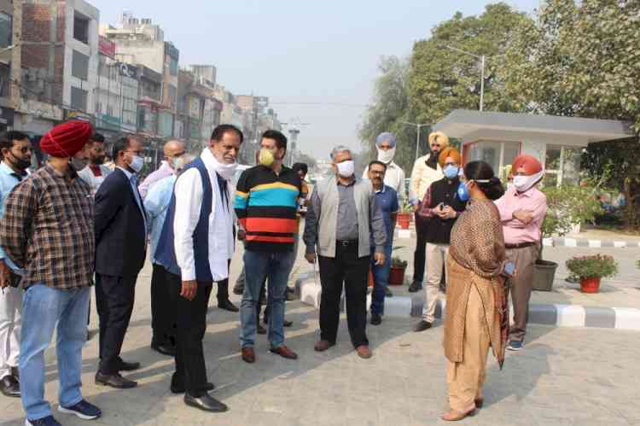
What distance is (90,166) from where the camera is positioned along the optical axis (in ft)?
17.1

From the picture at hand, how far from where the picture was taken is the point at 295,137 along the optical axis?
130 feet

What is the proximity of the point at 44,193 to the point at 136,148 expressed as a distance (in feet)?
4.23

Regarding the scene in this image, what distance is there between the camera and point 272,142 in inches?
184

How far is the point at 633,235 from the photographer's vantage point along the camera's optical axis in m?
19.6

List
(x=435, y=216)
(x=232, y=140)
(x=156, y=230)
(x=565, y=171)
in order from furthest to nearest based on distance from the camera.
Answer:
1. (x=565, y=171)
2. (x=435, y=216)
3. (x=156, y=230)
4. (x=232, y=140)

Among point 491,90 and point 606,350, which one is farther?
point 491,90

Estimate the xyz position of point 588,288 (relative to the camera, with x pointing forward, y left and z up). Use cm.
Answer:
(784, -360, -101)

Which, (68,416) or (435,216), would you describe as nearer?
(68,416)

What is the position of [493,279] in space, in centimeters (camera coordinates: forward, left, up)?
(384, -114, -44)

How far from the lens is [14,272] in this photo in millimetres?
3422

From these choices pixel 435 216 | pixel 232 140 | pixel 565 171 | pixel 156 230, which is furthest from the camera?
pixel 565 171

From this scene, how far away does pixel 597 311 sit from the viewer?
21.6ft

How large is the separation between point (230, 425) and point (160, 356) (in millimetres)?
1481

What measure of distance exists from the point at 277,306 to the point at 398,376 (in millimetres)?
1145

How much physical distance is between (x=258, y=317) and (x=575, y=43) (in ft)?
58.6

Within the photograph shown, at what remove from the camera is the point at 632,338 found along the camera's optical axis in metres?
6.14

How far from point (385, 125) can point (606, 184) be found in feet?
78.5

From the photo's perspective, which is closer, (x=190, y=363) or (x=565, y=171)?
(x=190, y=363)

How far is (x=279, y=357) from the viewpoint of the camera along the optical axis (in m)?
4.94

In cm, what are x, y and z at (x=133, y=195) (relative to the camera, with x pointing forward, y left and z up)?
(413, 132, 12)

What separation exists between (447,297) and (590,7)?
62.9 ft

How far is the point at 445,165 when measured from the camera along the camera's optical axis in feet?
19.8
